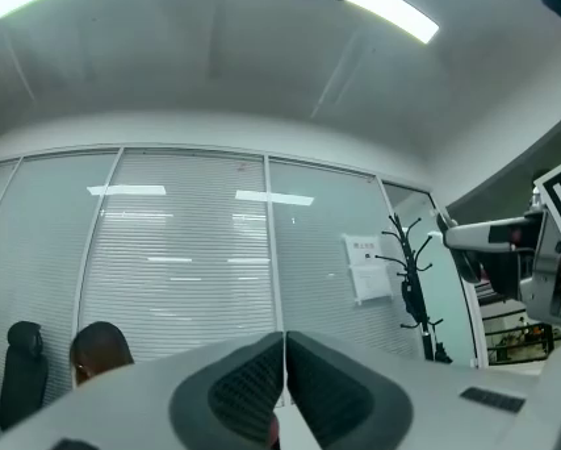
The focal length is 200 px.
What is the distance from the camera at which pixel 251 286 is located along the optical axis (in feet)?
3.34

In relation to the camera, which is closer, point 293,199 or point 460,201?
point 293,199

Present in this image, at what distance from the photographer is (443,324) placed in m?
1.32

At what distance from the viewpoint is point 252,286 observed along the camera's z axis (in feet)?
3.34

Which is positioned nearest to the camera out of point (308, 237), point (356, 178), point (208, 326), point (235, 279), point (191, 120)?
point (208, 326)

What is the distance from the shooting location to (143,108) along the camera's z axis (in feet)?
4.44

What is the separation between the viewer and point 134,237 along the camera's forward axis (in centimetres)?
94.5

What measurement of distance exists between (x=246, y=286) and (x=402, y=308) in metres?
1.11

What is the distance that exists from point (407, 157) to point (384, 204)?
1051mm

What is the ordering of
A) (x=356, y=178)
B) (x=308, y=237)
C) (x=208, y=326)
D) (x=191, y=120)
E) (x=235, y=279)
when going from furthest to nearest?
1. (x=356, y=178)
2. (x=191, y=120)
3. (x=308, y=237)
4. (x=235, y=279)
5. (x=208, y=326)

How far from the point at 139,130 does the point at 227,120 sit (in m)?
0.69

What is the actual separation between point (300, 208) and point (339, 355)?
1.27 m

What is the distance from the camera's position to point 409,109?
2196 mm

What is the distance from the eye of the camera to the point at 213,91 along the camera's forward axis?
1654mm

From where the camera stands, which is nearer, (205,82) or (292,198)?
(292,198)

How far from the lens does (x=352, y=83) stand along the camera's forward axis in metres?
1.95

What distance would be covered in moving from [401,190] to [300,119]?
4.054ft

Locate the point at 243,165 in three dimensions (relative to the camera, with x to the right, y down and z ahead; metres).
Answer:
(-0.260, -0.426, 1.368)

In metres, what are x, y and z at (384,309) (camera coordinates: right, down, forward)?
(0.698, 0.565, 1.169)

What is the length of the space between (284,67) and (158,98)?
1.31 meters

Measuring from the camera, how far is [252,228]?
3.839 ft

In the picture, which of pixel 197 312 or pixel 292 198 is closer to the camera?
pixel 197 312

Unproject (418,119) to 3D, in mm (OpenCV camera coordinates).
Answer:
(1933, -1520, 2296)
